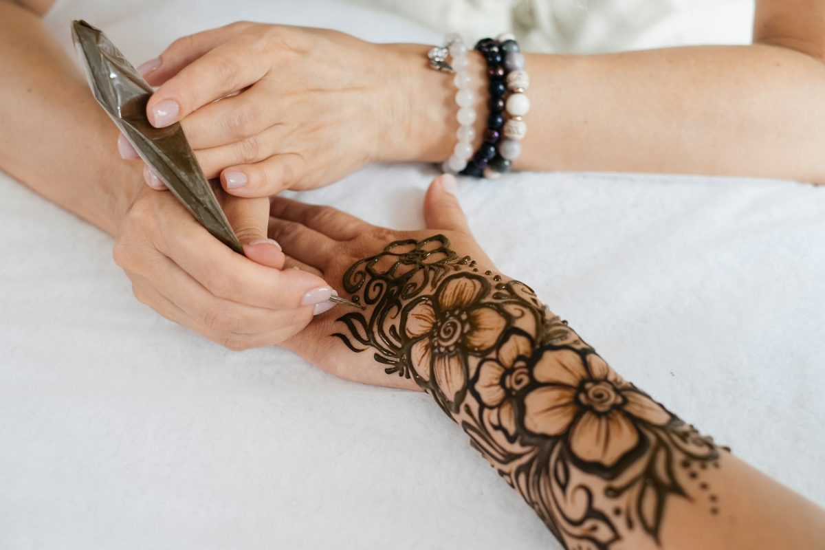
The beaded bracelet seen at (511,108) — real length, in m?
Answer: approx. 0.06 m
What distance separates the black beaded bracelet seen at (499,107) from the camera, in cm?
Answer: approx. 48 cm
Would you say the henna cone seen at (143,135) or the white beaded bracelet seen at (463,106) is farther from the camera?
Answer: the white beaded bracelet
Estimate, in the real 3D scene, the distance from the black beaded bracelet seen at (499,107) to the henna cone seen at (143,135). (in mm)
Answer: approx. 177 mm
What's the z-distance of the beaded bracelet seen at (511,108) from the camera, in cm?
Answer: approx. 48 cm
